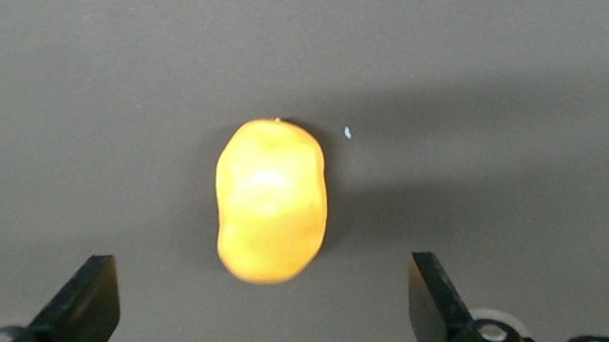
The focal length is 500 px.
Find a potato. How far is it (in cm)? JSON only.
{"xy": [269, 198], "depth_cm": 26.2}
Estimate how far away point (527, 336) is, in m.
0.33
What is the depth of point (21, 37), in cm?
30.3
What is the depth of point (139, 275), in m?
0.32
